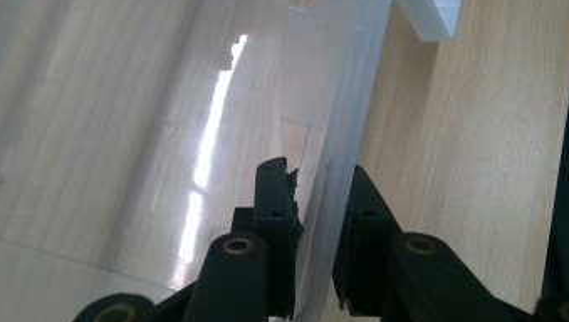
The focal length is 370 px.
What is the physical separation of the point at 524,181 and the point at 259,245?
165 millimetres

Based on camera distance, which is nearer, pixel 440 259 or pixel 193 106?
pixel 440 259

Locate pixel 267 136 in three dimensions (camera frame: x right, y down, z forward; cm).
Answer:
(-0.9, -1.2, 18.3)

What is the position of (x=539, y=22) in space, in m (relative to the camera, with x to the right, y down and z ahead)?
(0.136, -0.074, 0.200)

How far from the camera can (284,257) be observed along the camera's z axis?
0.259 ft

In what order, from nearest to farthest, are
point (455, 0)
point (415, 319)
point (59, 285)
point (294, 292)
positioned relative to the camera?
point (415, 319) < point (294, 292) < point (455, 0) < point (59, 285)

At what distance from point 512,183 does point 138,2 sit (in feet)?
0.70

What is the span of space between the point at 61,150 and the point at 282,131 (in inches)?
4.42

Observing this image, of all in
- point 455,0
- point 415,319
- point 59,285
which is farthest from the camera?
point 59,285

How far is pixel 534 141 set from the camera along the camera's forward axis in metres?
0.19

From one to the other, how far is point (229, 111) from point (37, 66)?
0.344ft

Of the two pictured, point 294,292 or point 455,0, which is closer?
point 294,292

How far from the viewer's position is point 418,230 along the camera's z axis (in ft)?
0.58

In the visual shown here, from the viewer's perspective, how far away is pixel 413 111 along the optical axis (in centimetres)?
18.8

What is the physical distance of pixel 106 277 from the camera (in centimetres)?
16.8

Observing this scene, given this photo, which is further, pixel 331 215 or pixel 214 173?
pixel 214 173

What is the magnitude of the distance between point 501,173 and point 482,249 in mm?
39

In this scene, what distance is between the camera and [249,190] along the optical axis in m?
0.18

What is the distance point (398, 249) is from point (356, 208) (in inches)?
0.53

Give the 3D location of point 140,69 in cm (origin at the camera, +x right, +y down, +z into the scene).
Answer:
(-7.5, -4.8, 18.7)

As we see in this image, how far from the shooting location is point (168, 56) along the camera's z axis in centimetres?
18.9

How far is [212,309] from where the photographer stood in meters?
0.06

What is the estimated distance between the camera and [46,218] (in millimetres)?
172
